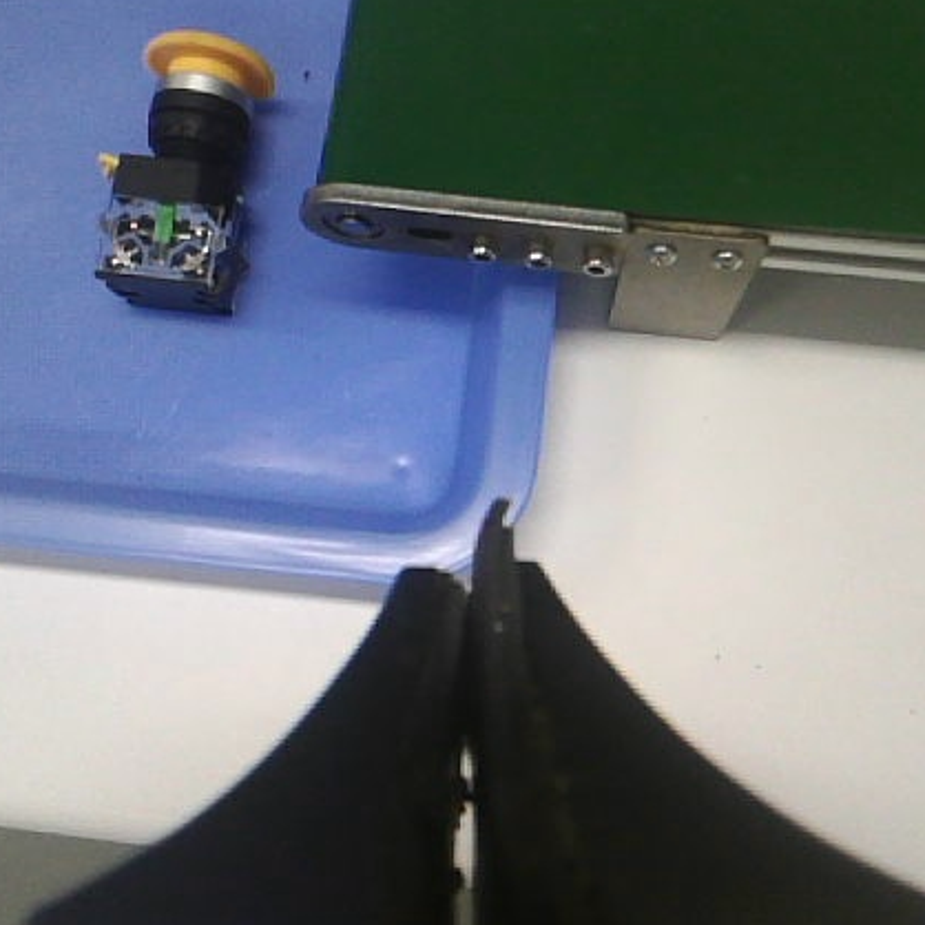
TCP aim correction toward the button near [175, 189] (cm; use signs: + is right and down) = -8.0, -1.6
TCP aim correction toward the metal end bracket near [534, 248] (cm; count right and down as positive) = 1.9, -1.0
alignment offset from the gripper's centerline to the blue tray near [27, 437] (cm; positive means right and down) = -12.6, 5.4
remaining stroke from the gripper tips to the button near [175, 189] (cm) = 21.5
